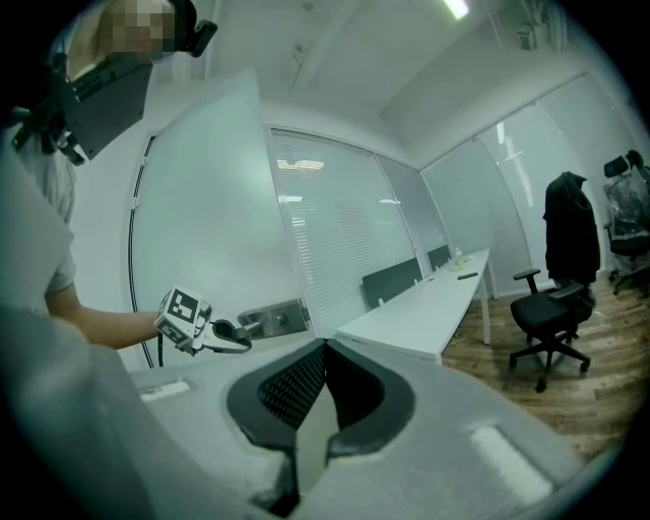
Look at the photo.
<question>Give the pixel coordinates of the handle plate.</question>
<answer>column 275, row 319</answer>
